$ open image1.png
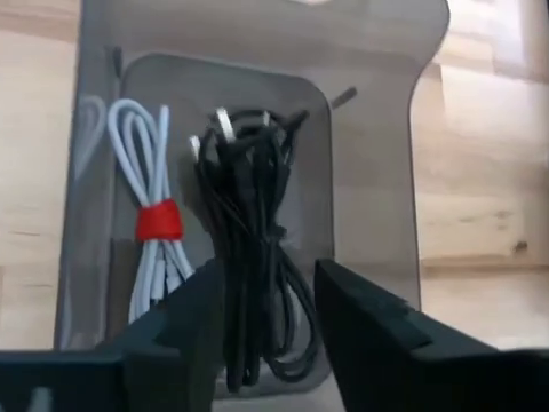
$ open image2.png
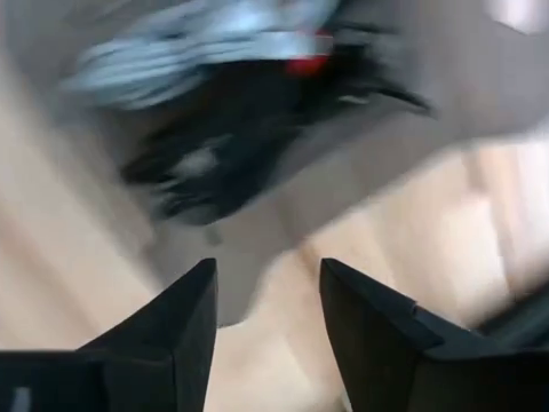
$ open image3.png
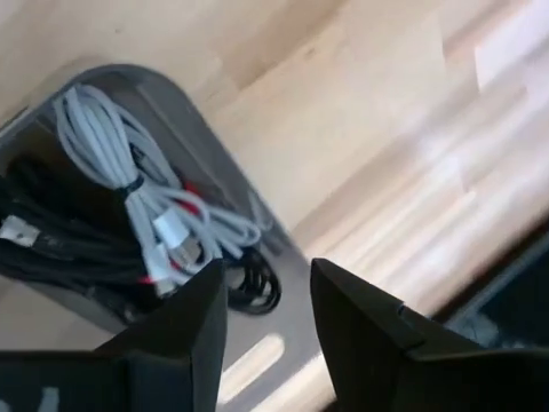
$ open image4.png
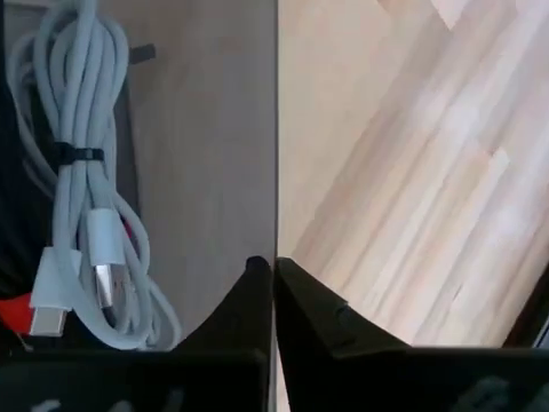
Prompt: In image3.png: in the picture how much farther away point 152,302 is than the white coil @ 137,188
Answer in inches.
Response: 1.1 in, approximately.

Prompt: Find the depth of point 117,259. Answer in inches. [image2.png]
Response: Approximately 8.2 in.

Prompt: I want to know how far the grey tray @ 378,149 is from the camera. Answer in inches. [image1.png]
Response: The camera is 9.5 in from the grey tray @ 378,149.

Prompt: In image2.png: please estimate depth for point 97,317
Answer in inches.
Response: Maybe 8.4 in.

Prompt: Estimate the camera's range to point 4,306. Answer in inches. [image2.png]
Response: Its depth is about 7.6 in.

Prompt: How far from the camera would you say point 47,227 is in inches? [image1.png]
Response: Looks like 6.5 in.

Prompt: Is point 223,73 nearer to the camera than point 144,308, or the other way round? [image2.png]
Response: That's point 144,308.

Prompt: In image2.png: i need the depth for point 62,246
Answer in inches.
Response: It's about 7.7 in away.

